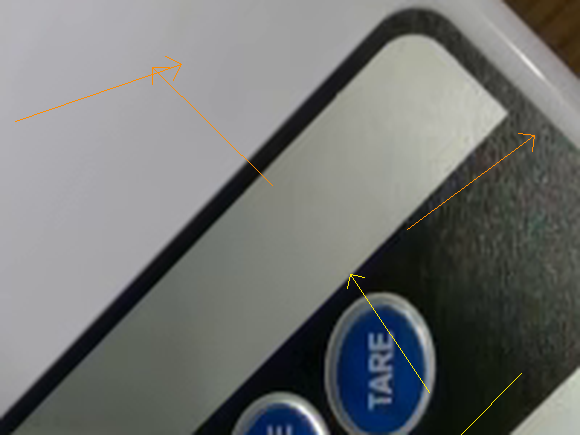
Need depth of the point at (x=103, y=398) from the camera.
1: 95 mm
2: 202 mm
1: 95 mm
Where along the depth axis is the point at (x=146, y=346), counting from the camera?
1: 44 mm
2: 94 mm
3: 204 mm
2: 94 mm
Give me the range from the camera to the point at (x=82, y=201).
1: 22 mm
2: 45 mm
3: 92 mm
3: 92 mm
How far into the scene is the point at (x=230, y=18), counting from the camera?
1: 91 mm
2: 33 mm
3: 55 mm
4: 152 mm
1: 91 mm
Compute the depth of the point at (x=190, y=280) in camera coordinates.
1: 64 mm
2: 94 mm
2: 94 mm
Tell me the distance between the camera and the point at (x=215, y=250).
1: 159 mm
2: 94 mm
2: 94 mm
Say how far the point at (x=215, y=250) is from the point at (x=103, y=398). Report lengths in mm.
19 mm
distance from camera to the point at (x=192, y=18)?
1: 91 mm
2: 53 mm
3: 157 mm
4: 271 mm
1: 91 mm
